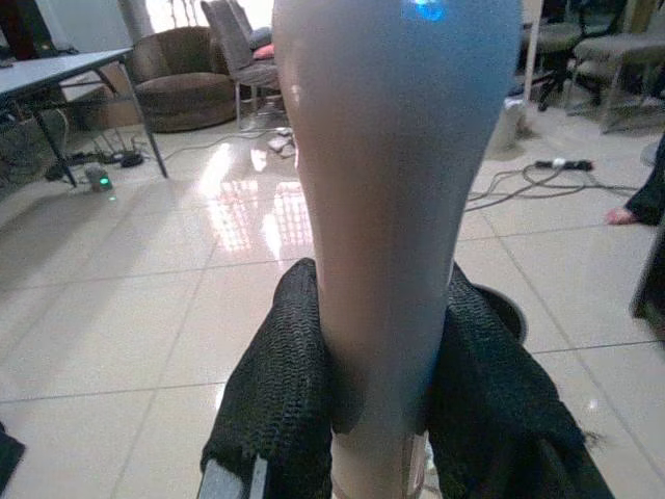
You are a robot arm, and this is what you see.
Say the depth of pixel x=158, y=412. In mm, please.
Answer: 994 millimeters
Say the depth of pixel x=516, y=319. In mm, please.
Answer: 826 millimeters
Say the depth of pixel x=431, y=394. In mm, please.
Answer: 76 millimeters
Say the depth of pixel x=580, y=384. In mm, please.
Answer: 928 millimeters
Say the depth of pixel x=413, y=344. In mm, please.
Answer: 63 millimeters
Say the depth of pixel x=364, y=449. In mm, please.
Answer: 79 millimeters
